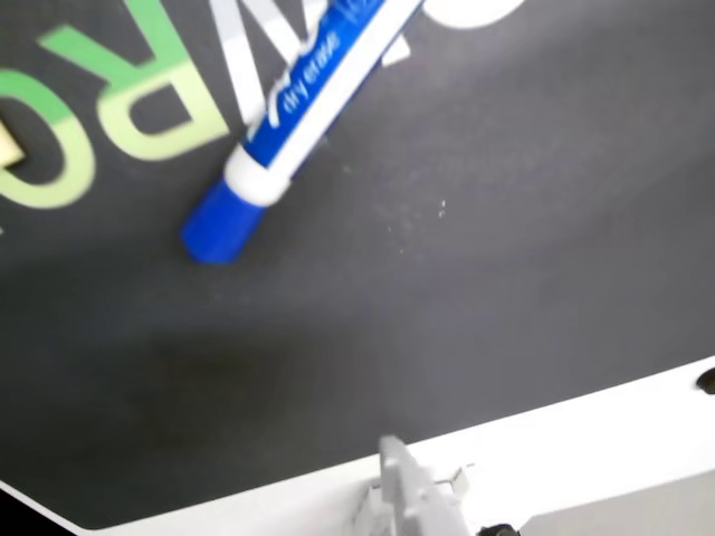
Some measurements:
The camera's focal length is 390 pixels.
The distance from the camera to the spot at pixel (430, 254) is 14.1 cm.
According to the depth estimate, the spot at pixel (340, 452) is 20.7 cm from the camera.
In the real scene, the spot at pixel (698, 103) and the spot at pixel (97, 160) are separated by 18.2 cm, point to point.
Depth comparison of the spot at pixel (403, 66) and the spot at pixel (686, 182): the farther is the spot at pixel (686, 182).
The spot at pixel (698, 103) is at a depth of 11.7 cm.
